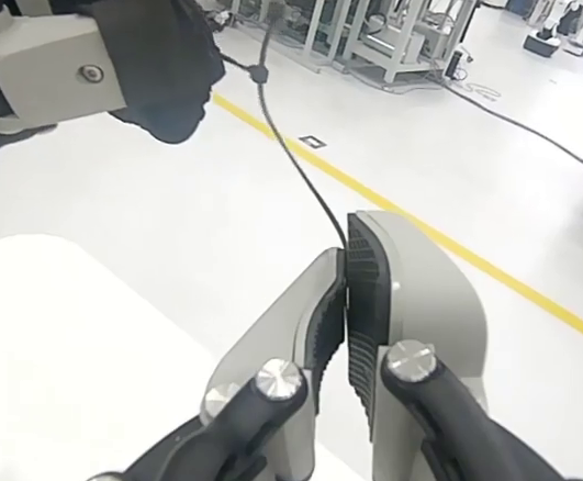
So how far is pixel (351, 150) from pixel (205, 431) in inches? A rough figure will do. 107 in
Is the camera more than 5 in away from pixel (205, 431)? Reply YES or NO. NO
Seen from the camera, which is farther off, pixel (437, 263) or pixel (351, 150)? pixel (351, 150)
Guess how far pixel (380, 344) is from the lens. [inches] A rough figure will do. 4 in
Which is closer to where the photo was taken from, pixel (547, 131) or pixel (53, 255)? pixel (53, 255)
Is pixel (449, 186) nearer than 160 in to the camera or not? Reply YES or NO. YES
